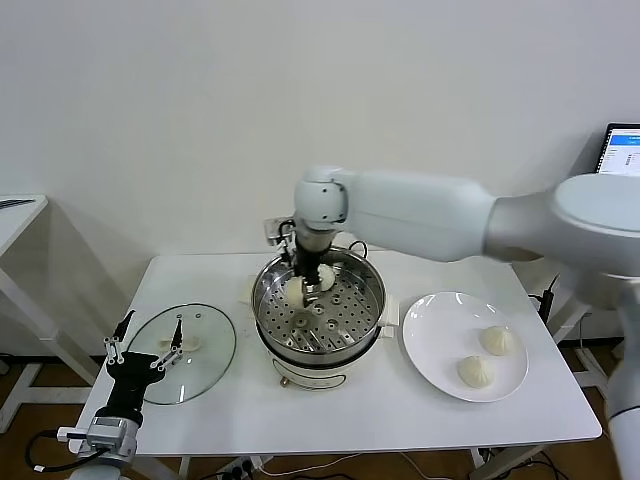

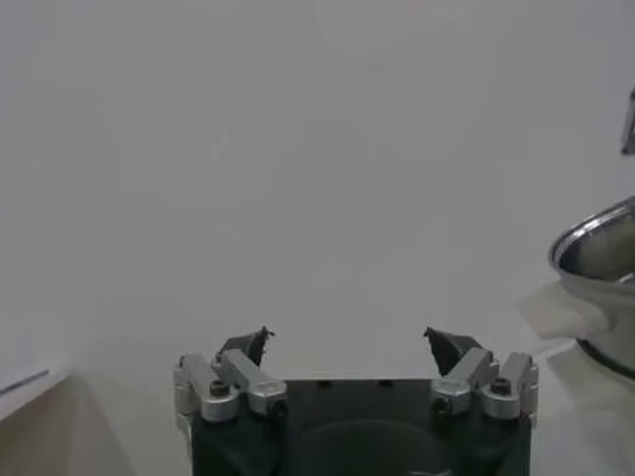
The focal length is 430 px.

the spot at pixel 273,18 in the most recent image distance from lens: 602 mm.
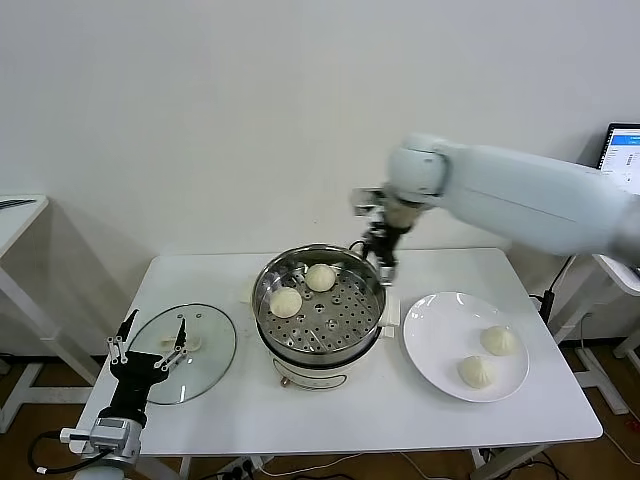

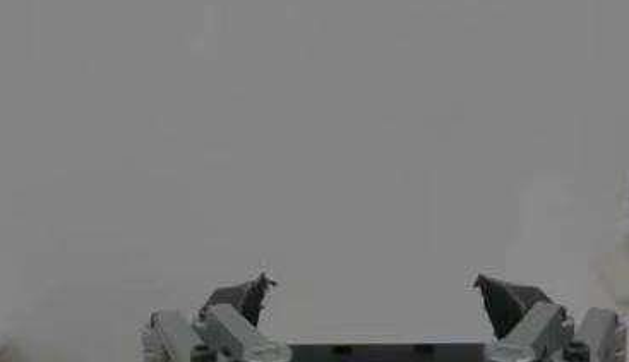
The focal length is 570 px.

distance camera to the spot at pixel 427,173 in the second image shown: 623 mm.
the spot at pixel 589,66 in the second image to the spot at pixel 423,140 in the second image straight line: 252 mm.
